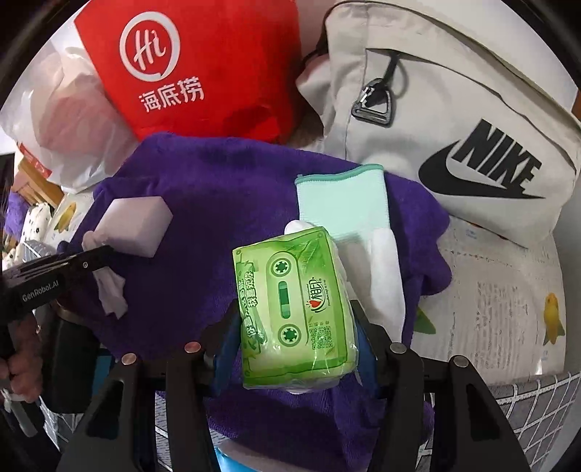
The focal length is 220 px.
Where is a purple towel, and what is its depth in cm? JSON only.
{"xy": [203, 189], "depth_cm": 20.6}
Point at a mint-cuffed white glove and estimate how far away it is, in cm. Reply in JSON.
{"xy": [341, 207], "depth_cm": 15.0}
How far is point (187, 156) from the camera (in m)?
0.209
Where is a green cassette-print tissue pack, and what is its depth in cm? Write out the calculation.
Pixel: (294, 309)
Edges: (240, 315), (350, 306)
Apparent size = √((350 - 240)² + (315 - 306)²) = 110 px
True size ≈ 5.0 cm
Depth = focal length × true size / apparent size = 220 × 5.0 / 110 = 10.0 cm
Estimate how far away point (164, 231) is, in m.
0.184
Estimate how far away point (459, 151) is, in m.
0.121
